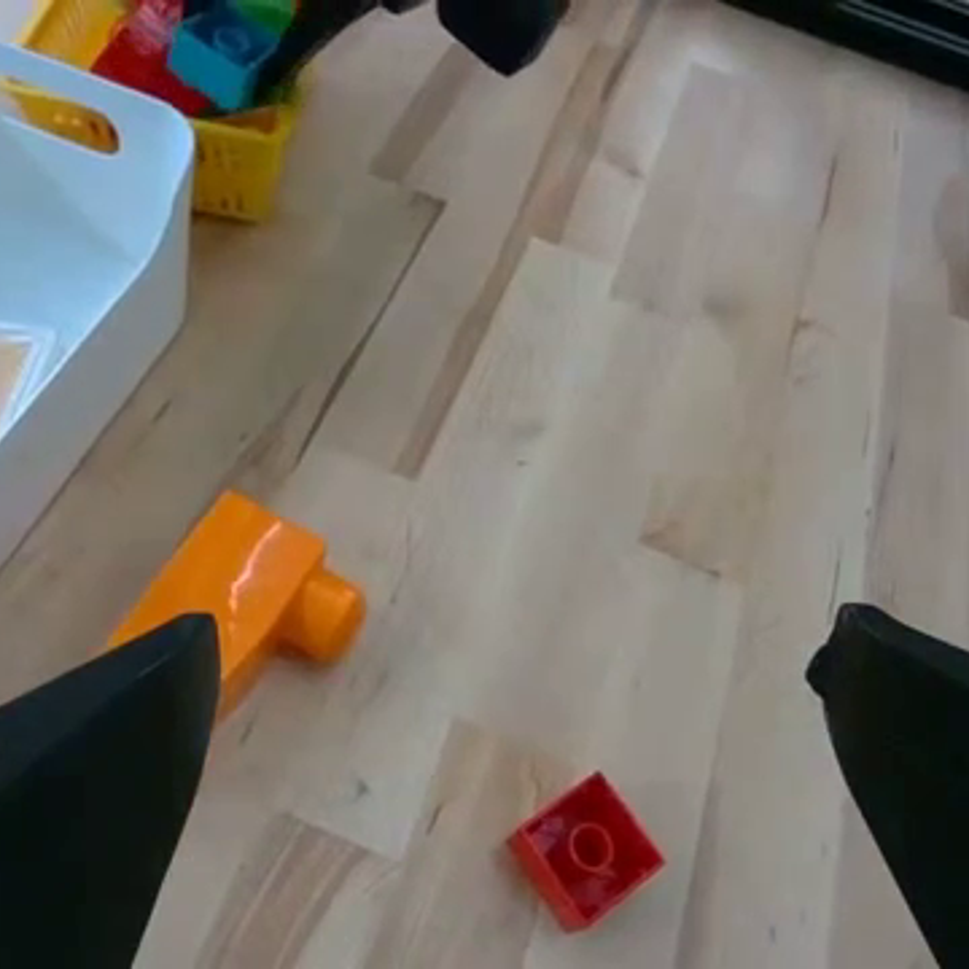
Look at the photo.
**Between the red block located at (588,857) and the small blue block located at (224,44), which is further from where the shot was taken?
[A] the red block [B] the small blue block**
B

